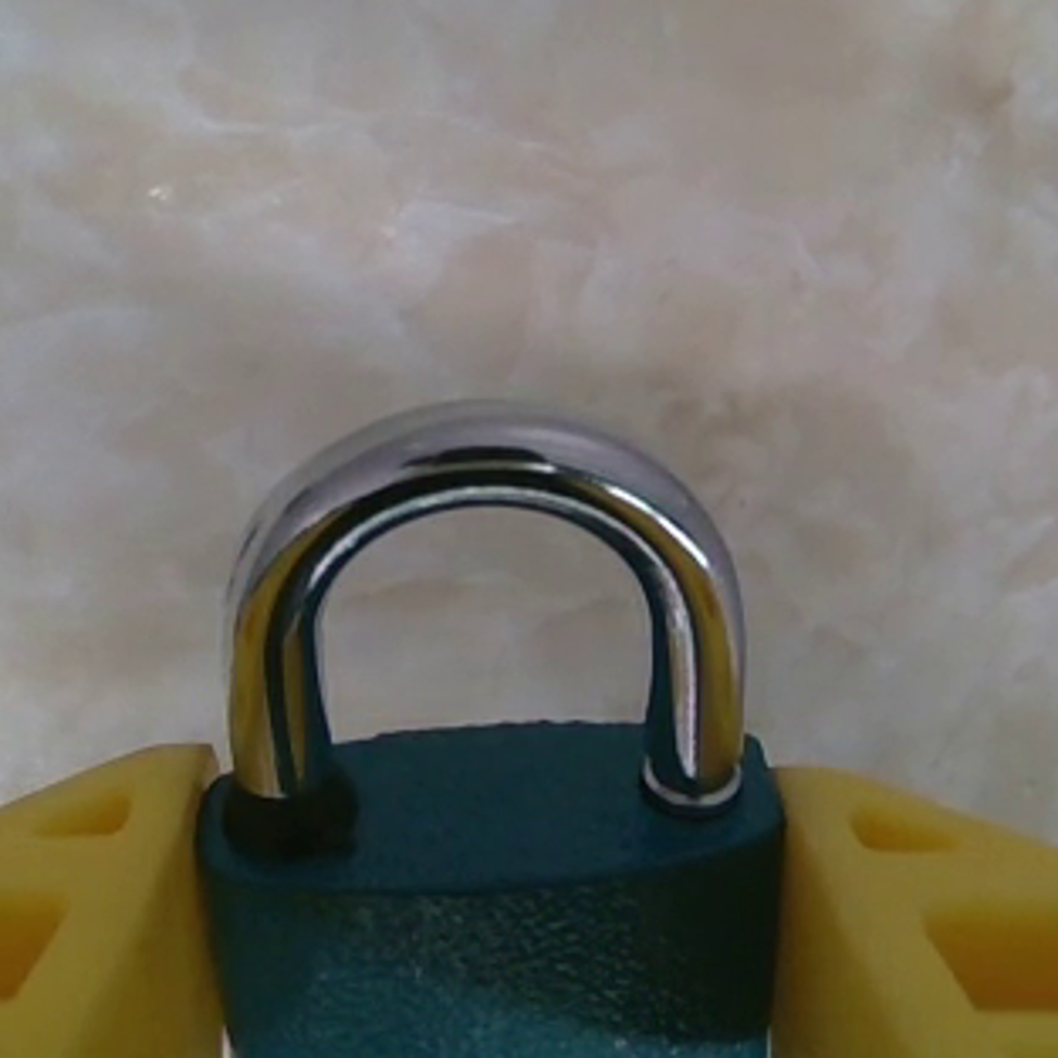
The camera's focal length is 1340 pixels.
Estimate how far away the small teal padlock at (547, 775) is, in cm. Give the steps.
True span ≈ 3.6 cm
Endpoints: (228, 775), (768, 775)
Span in the image = 768 - 228 = 540 px
Distance from the camera = focal length × true span / span in the image = 1340 × 3.6 / 540 = 8.9 cm
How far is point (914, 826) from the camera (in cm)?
8.1
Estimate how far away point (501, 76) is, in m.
0.211
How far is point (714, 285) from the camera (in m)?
0.243
